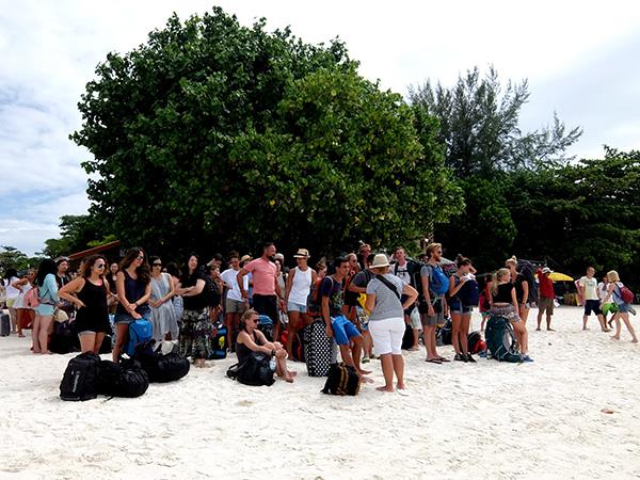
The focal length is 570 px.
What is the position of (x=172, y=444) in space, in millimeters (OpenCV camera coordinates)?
(-1445, 1998, 5621)

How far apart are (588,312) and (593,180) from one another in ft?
83.1

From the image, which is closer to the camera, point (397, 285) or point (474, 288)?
point (397, 285)

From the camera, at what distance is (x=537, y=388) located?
849 centimetres

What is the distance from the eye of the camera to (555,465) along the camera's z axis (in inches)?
209

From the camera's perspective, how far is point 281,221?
1805 centimetres

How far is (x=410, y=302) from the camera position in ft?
27.5

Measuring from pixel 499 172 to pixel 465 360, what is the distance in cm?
3739

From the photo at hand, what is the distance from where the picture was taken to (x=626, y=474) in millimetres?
5184

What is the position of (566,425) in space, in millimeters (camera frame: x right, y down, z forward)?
(2857, 2141, 6648)

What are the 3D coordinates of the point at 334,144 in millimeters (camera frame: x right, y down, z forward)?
(454, -3009, 18109)

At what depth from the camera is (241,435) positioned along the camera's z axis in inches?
235

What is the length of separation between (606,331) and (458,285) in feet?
27.5

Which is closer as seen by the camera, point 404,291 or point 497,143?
point 404,291

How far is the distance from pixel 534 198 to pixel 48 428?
39.1 meters

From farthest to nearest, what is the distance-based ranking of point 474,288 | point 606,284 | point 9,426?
point 606,284
point 474,288
point 9,426

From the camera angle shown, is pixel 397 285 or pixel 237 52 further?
pixel 237 52

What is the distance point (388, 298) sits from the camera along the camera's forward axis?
7.94m

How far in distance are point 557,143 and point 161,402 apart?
161 ft

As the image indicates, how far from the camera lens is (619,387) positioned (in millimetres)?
8797

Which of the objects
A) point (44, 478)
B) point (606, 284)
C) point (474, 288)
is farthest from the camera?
point (606, 284)

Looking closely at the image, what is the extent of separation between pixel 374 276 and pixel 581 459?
138 inches

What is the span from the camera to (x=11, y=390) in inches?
308
